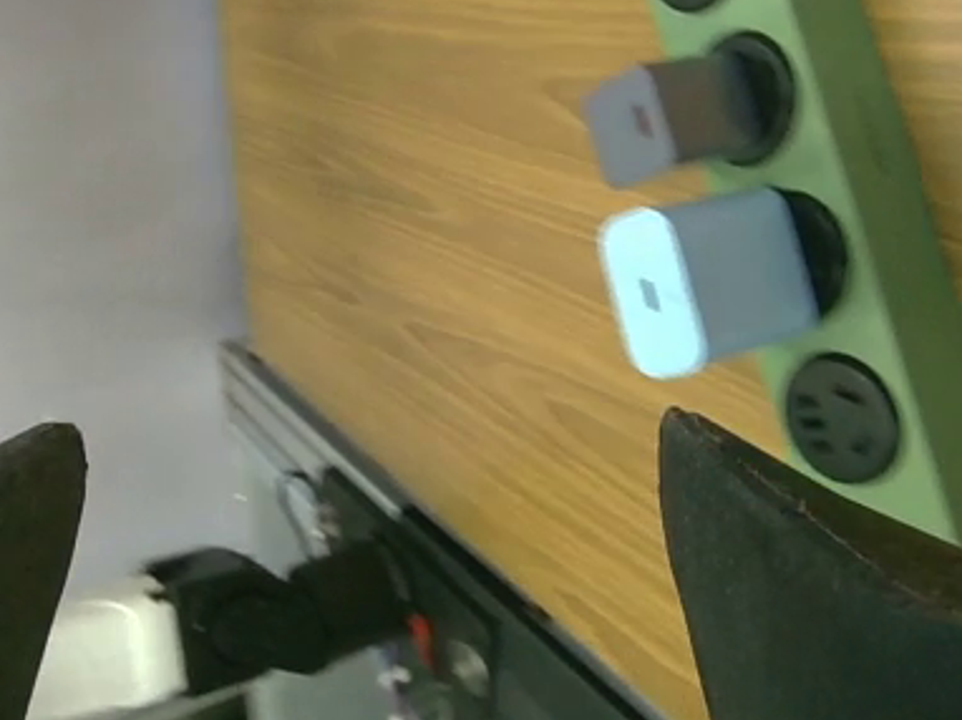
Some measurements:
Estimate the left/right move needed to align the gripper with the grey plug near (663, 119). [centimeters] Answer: 7.0 cm to the right.
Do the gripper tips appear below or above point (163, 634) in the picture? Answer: Above.
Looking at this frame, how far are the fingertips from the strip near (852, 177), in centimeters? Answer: 15.9 cm.
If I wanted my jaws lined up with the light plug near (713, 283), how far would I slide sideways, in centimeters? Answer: 8.2 cm to the right.
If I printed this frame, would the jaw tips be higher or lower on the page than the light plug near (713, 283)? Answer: Lower.
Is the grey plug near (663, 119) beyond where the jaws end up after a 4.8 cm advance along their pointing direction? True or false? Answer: True.
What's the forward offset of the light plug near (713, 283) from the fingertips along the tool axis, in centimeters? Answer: 8.0 cm.
